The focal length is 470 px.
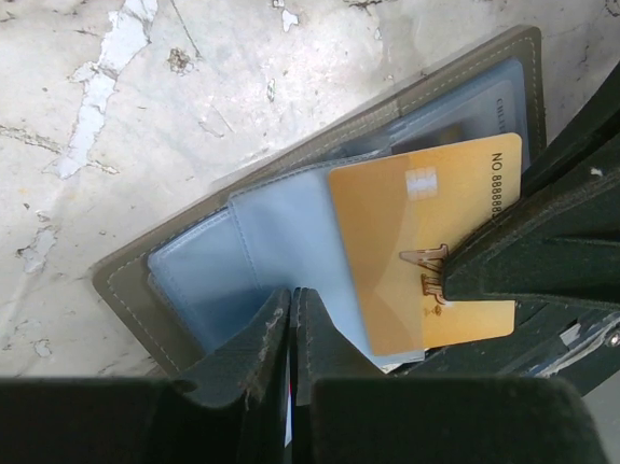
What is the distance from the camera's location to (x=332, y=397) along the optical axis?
0.108 feet

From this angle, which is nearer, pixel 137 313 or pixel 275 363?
pixel 275 363

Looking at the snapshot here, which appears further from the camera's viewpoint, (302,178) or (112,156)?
(302,178)

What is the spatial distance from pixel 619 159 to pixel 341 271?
83mm

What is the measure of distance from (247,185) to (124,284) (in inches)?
1.74

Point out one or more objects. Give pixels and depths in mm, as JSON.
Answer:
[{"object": "gold-tan credit card", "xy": [396, 234], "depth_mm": 146}, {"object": "light blue pocket leaf", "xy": [277, 228], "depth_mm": 140}]

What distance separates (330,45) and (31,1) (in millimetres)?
71

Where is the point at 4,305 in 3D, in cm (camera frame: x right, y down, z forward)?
(-7.7, 1.9, 11.8)

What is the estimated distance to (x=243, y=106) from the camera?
12.6cm

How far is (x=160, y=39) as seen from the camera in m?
0.110

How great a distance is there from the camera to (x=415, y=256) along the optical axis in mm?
150

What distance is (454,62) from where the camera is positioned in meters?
0.151

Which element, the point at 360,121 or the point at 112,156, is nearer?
the point at 112,156

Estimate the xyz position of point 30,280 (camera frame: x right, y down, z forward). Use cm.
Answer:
(-7.1, 1.2, 11.9)

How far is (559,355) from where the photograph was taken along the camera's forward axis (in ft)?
0.898

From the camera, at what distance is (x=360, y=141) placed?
0.478 ft

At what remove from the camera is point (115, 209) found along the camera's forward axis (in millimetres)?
121

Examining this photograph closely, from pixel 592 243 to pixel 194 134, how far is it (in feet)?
0.372
